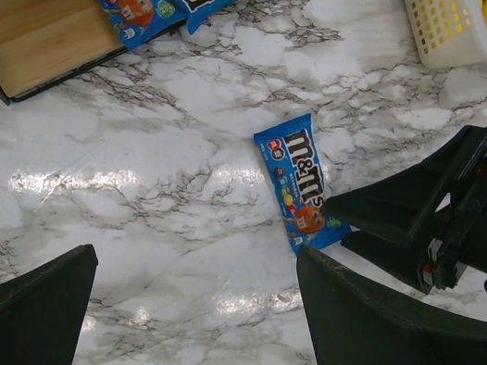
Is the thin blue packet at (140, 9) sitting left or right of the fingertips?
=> left
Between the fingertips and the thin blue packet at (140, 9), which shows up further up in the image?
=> the thin blue packet at (140, 9)
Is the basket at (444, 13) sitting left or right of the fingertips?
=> right
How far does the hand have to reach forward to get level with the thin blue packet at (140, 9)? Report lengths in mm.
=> 265 mm
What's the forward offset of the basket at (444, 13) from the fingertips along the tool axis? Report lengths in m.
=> 0.304 m
